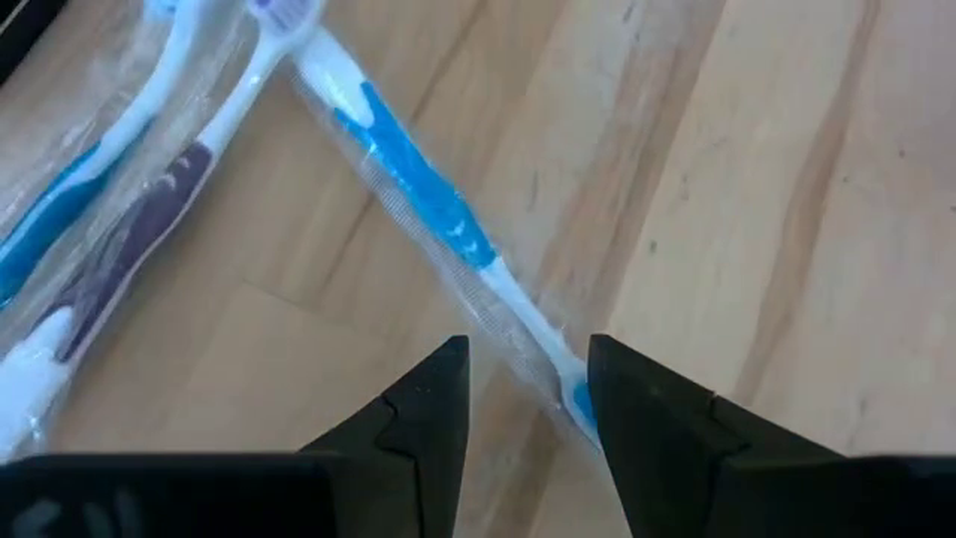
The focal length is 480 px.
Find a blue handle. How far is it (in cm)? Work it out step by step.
Location: (442, 209)
Opposite edges: (373, 124), (488, 263)
Size in the image = sqrt((488 - 373)**2 + (263 - 124)**2) = 180 px
Physical size ~ 4.9 cm
Depth = focal length * physical size / size in the image = 480 * 4.9 / 180 = 13.1 cm
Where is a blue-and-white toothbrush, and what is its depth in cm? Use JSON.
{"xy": [81, 181], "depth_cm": 11.9}
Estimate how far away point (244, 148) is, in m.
0.13
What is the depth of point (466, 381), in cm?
9.3
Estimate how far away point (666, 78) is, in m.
0.14
